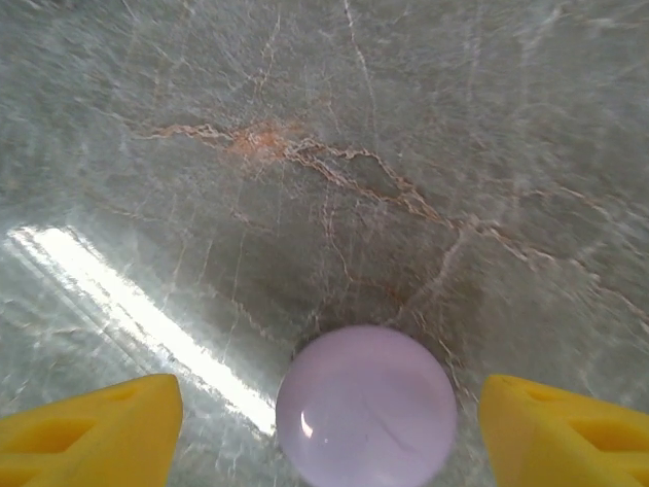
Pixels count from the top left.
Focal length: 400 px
Query: What's the depth of the lavender case located at (366, 410) in this frame?
Result: Roughly 0.102 metres.
Query: Tell me how far it is between the lavender case located at (366, 410) and point (100, 159).
Result: Roughly 0.101 metres in a straight line.
Query: Distance of point (634, 22) from the lens?
Result: Somewhere near 0.101 metres.
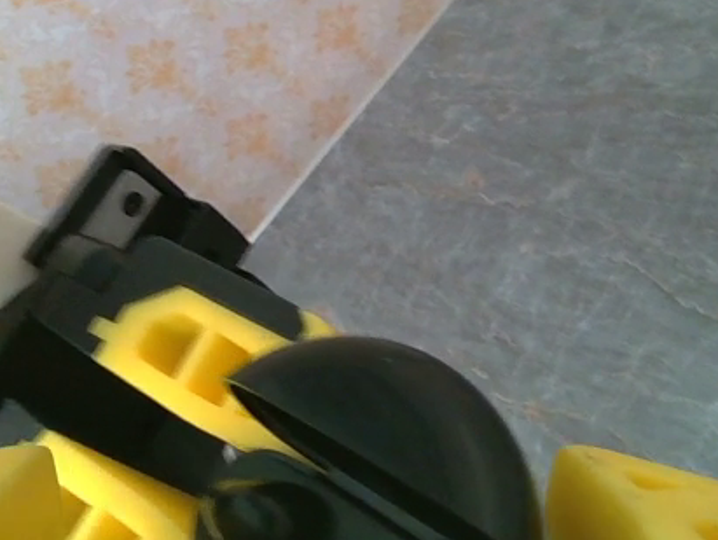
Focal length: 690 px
Query: What's the depth of the case located at (390, 462) in this frame?
Result: Roughly 0.077 metres.
Query: Tell me how far it is between point (528, 509) and the case located at (390, 462).
Result: Roughly 0.015 metres in a straight line.
Query: Distance of point (191, 221) from the lens?
Result: Somewhere near 0.163 metres.
